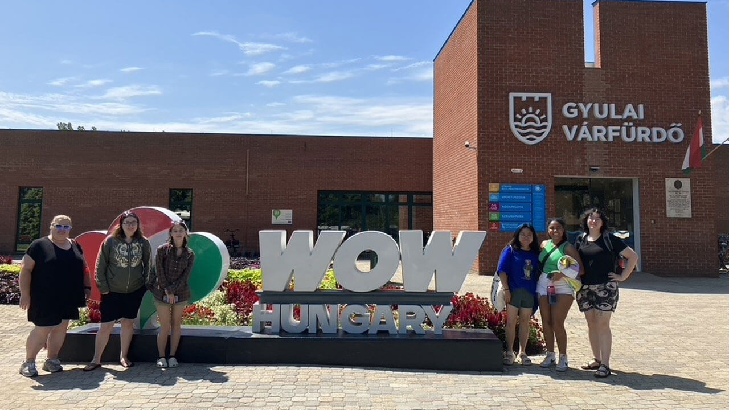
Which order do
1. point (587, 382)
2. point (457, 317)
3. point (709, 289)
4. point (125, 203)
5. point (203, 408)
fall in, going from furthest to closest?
point (125, 203) → point (709, 289) → point (457, 317) → point (587, 382) → point (203, 408)

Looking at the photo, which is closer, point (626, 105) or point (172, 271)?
point (172, 271)

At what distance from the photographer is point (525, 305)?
16.5 feet

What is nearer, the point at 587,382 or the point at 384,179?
the point at 587,382

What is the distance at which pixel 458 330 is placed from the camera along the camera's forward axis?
541 centimetres

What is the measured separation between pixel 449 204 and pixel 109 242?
12287 mm

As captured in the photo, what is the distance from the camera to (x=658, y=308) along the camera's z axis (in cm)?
847

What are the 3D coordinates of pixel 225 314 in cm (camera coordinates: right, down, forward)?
(-185, 145, 635)

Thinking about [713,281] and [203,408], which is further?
[713,281]

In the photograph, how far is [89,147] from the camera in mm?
20562

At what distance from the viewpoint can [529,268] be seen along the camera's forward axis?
16.3 ft

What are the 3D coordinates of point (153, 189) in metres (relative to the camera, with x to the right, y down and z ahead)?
(-9.07, -0.65, 20.47)

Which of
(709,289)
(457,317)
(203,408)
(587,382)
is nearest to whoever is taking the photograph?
(203,408)

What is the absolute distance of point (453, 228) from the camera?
15039mm

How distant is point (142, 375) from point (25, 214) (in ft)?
67.0

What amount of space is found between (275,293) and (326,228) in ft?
49.5

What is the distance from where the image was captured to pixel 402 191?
69.1 feet

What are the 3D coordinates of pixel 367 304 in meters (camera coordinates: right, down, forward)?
(0.03, 1.12, 5.34)

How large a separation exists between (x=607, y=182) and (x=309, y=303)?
37.8ft

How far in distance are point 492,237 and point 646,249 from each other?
4.30 metres

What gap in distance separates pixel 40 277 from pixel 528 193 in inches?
447

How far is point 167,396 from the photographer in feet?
13.3

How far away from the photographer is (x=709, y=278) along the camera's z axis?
13.0 m
